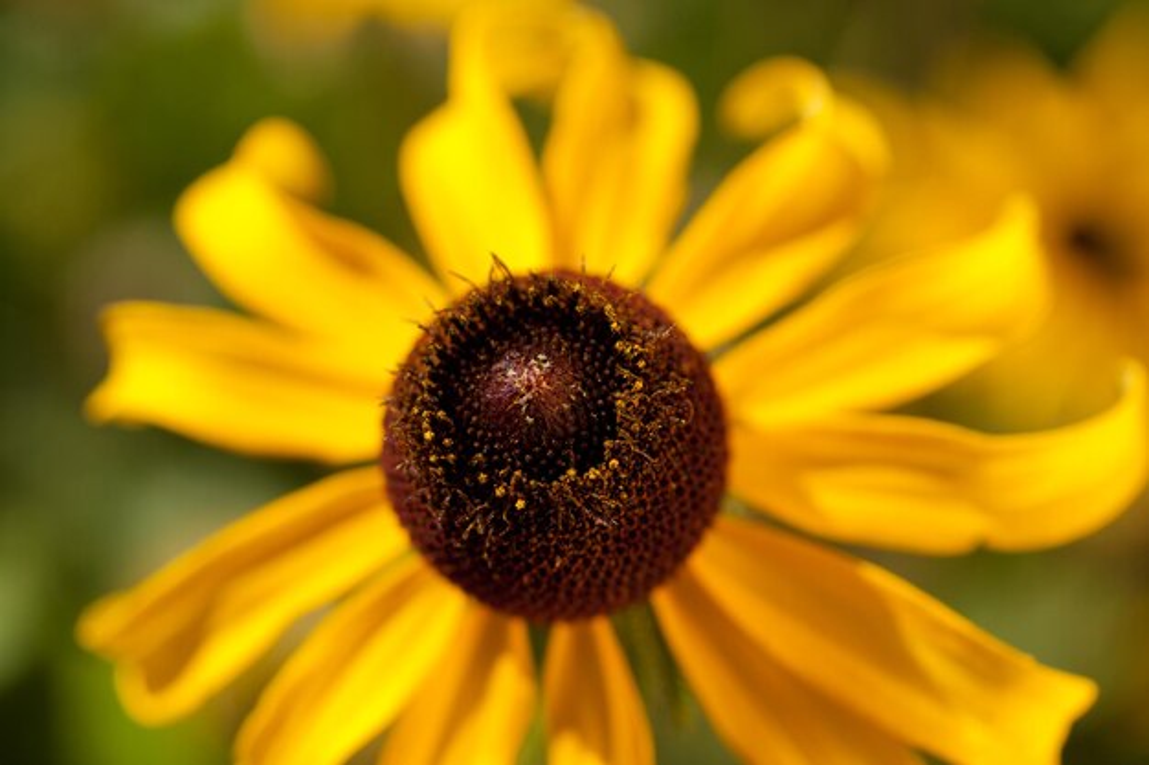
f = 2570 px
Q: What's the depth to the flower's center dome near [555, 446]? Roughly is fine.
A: 11 cm.
